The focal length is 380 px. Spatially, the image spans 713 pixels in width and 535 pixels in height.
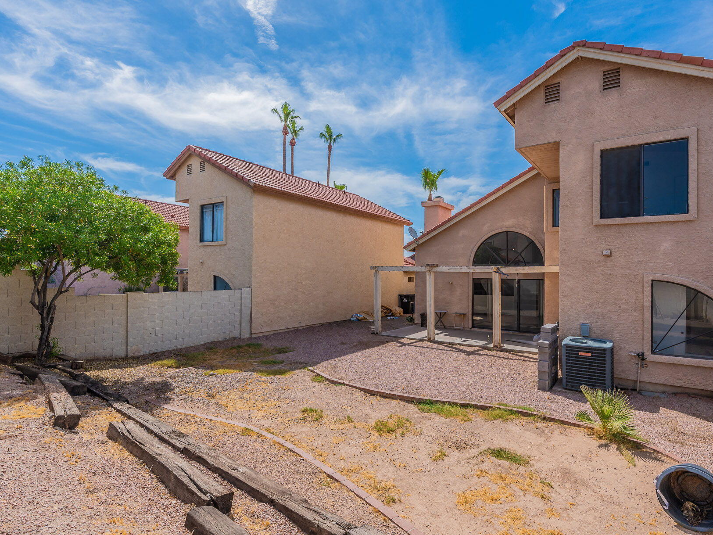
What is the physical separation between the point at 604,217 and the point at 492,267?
414cm

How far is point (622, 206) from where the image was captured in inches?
315

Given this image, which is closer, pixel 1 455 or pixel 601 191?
pixel 1 455

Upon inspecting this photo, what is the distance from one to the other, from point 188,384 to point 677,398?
10308 millimetres

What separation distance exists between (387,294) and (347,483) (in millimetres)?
18488

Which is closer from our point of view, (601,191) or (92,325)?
(601,191)

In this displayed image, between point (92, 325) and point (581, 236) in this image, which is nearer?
point (581, 236)

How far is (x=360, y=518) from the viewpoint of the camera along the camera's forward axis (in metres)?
3.93

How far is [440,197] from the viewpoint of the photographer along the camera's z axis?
66.0ft

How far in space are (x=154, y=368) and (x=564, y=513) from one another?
9.95m

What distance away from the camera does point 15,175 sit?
8500 mm

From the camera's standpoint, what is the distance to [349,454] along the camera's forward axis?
5393 mm

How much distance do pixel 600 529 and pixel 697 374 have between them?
567 cm

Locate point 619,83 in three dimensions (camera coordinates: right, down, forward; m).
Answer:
(5.72, -4.00, 8.07)

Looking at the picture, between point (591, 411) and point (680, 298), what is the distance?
10.4 feet

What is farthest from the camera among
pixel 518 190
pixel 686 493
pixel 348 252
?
pixel 348 252

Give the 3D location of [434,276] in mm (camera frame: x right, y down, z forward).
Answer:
(3425, 392, 16524)

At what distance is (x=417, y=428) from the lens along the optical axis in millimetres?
6319

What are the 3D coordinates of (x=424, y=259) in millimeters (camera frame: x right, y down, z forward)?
(3125, -345, 17208)

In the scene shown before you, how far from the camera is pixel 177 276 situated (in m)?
19.0

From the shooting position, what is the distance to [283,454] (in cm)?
539

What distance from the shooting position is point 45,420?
5.60 metres

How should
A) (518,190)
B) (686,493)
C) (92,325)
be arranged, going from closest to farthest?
(686,493) → (92,325) → (518,190)
